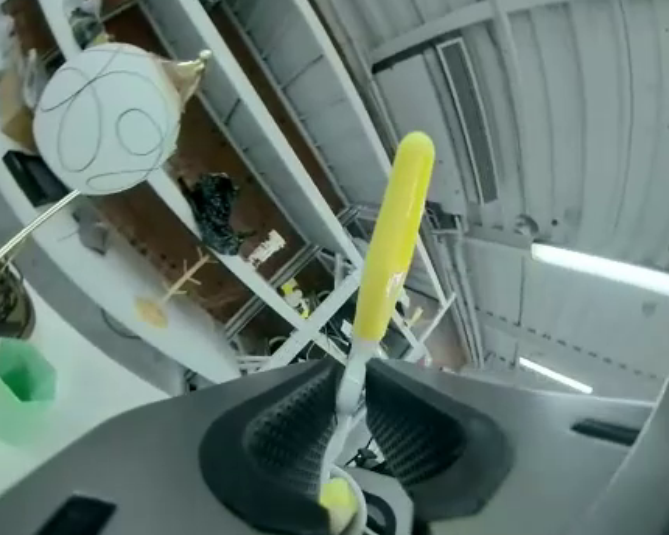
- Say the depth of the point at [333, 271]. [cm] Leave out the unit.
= 189.7
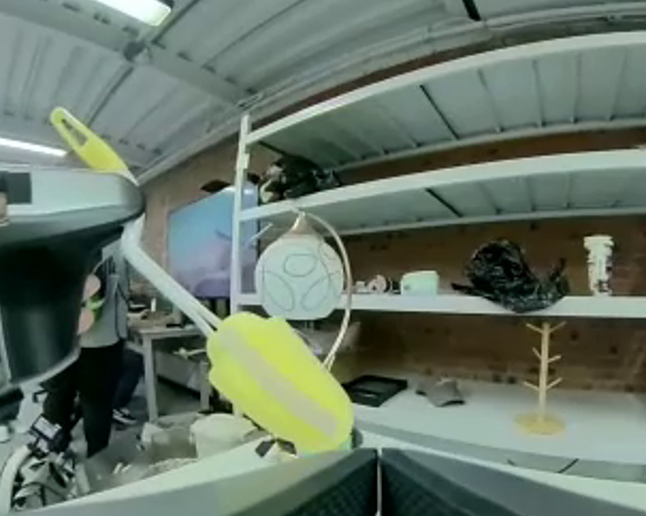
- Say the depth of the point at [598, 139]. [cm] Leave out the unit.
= 118.6
